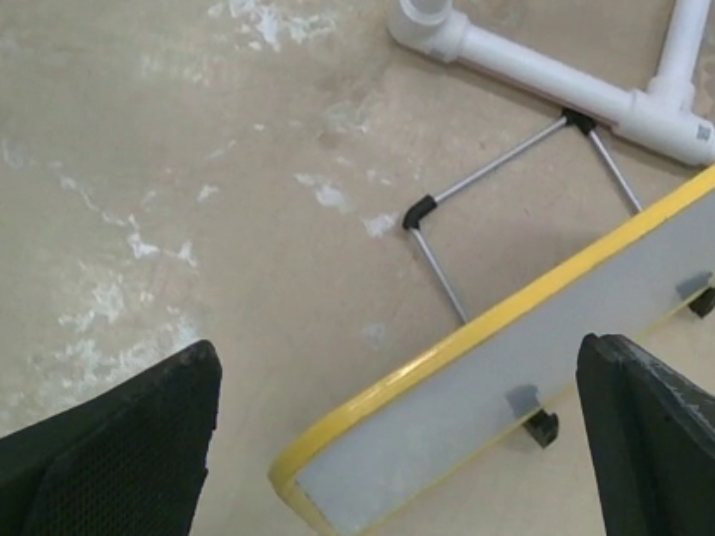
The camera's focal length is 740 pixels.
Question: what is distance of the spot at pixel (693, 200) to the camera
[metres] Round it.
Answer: Close to 0.20 metres.

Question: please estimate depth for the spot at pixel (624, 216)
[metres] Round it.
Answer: That's 0.50 metres.

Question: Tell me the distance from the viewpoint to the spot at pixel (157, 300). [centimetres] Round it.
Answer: The spot at pixel (157, 300) sits about 45 centimetres away.

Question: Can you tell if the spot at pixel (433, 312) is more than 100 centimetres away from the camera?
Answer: no

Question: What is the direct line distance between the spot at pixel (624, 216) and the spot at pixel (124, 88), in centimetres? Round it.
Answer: Just about 34 centimetres.

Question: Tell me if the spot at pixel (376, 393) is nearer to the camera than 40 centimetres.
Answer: yes

